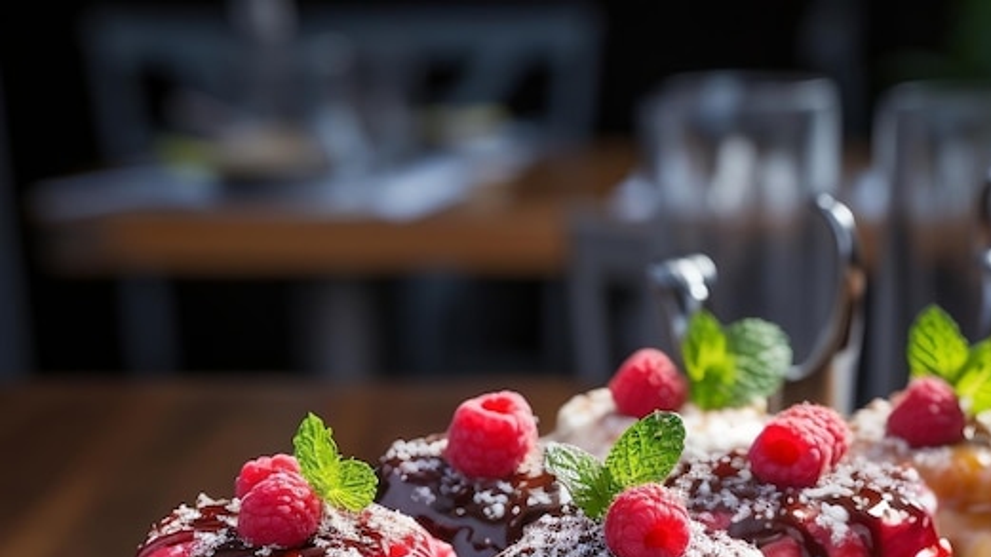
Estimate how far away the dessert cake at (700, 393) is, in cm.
75.8
